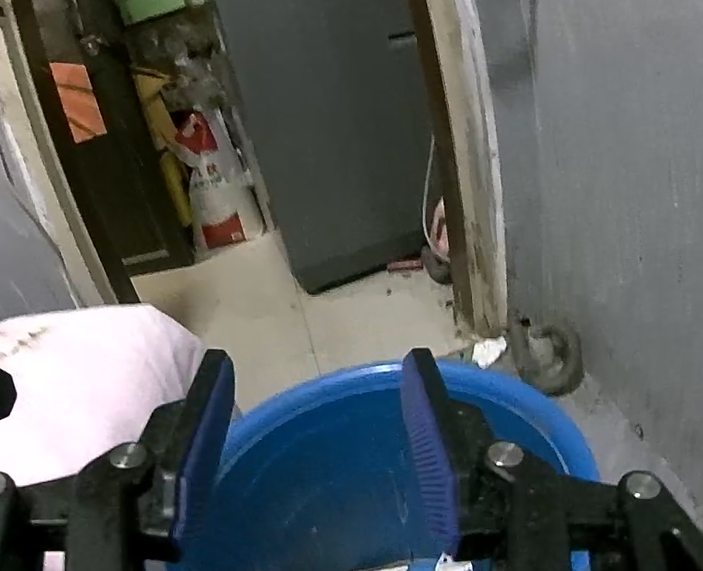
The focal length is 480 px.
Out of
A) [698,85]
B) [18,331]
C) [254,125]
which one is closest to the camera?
[18,331]

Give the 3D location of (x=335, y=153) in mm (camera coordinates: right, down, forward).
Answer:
(-35, -312, 1094)

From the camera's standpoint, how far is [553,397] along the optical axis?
2.713ft

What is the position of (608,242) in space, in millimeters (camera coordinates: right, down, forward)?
(406, -59, 673)

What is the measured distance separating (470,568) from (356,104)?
95.6 centimetres

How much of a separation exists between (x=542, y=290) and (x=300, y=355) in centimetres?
56.0

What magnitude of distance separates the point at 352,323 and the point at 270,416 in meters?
0.790

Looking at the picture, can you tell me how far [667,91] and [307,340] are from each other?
0.923 meters

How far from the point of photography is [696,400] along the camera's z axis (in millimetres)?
536

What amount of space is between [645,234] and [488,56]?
0.373 metres

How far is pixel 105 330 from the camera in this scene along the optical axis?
32.7 cm

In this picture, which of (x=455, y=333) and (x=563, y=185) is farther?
(x=455, y=333)

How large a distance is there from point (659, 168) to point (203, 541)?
24.92 inches

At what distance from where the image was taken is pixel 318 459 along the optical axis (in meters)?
0.396

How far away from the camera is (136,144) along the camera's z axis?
1384 millimetres

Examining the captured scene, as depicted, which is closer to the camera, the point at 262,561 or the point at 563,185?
the point at 262,561

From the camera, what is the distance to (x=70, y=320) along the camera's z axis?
34.0cm

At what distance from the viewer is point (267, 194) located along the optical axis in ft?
3.615

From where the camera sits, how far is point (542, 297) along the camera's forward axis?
94.6 cm

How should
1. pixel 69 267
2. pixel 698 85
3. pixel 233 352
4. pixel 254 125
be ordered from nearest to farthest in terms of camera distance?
pixel 698 85 < pixel 69 267 < pixel 254 125 < pixel 233 352

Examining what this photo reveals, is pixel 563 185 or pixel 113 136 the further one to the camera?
pixel 113 136

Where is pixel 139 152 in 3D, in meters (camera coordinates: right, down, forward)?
(-0.686, -0.429, 1.400)

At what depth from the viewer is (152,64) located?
1492mm
